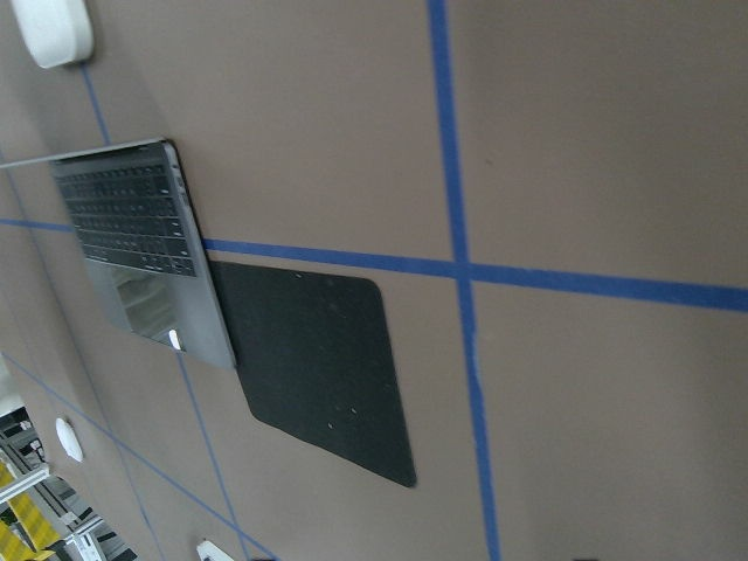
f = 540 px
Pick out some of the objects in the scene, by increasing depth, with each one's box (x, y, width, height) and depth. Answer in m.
black mouse pad: [212, 262, 204, 224]; 0.412 m
gray laptop: [51, 140, 184, 228]; 0.518 m

